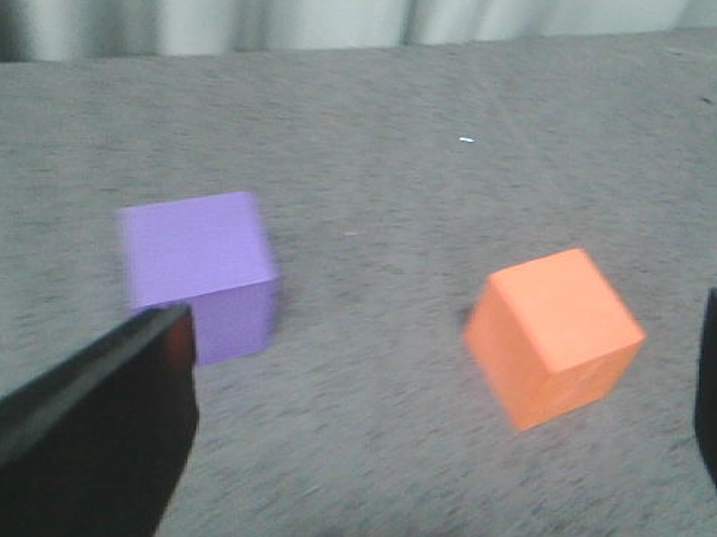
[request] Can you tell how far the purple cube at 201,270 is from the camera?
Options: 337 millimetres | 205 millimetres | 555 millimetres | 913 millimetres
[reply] 337 millimetres
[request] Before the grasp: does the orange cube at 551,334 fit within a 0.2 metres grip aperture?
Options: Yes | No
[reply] Yes
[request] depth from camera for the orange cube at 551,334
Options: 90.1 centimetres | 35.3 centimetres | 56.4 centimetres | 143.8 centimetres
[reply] 35.3 centimetres
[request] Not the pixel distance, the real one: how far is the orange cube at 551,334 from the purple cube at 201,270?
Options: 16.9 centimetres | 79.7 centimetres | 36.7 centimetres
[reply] 16.9 centimetres
